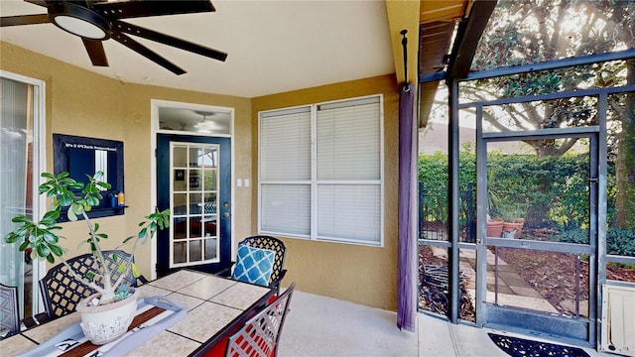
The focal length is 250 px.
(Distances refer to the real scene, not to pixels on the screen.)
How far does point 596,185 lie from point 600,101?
72 cm

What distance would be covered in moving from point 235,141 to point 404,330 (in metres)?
3.05

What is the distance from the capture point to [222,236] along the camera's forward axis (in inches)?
138

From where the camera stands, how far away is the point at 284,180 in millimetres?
3424

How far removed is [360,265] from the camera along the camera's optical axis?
9.62 ft

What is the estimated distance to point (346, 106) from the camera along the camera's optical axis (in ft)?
10.0

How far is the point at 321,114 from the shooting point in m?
3.18

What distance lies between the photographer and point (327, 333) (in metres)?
2.36

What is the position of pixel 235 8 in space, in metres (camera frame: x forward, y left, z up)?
(1.76, 0.57, 1.19)

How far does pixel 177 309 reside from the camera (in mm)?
1440

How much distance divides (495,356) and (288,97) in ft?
11.2

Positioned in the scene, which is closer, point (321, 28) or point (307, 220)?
point (321, 28)

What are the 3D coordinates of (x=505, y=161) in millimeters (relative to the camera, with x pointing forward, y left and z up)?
(2455, -1843, 170)

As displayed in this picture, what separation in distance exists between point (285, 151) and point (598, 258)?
3.32m

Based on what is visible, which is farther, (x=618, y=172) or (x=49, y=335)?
(x=618, y=172)

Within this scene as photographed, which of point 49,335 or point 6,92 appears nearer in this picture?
point 49,335

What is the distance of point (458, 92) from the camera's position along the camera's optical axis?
2.55 m

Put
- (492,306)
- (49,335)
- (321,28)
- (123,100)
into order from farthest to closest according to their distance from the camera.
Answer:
1. (123,100)
2. (492,306)
3. (321,28)
4. (49,335)

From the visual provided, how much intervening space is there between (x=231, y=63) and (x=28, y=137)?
81.0 inches

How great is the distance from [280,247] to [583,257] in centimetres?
272

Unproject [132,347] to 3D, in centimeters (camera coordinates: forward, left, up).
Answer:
(114, 84, -77)

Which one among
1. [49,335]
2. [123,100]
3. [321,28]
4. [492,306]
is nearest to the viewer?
[49,335]

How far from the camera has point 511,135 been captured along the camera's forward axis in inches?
94.3
